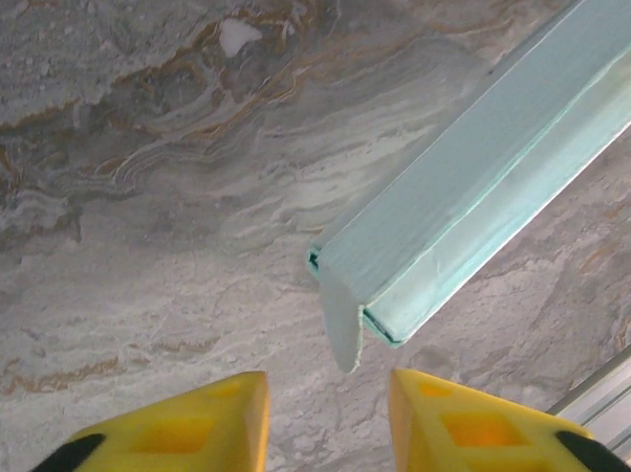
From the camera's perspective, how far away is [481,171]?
0.371ft

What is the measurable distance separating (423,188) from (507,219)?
0.113ft

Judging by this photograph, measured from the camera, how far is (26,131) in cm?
20.6

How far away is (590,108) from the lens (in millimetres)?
129

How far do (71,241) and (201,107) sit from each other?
0.319 ft

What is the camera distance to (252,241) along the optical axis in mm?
226

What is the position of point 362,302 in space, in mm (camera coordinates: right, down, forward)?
(12, 18, 109)

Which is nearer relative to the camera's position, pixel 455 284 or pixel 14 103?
pixel 455 284

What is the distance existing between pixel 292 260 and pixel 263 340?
0.05 meters

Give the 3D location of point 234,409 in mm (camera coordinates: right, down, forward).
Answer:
(-14, 30, 71)

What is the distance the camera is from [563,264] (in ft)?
0.83

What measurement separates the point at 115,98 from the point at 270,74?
81 mm

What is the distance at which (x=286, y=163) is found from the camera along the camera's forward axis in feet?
0.74

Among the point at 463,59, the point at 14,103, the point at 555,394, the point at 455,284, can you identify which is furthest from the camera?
the point at 555,394

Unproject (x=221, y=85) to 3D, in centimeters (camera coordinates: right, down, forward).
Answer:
(-4.9, -7.9, 21.7)

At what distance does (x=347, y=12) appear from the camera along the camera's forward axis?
222 mm

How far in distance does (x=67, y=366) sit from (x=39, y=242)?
68mm

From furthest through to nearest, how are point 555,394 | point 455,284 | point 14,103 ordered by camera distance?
1. point 555,394
2. point 14,103
3. point 455,284

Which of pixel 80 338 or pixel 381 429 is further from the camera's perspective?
pixel 381 429

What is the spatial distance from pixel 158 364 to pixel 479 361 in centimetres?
18.9

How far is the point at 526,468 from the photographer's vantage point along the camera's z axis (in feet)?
0.18

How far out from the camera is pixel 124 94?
211mm

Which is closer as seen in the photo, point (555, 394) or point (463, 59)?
point (463, 59)
